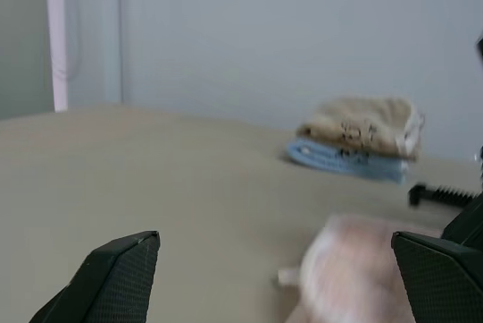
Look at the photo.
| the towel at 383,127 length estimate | 13.3 cm |
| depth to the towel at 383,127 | 42.7 cm |
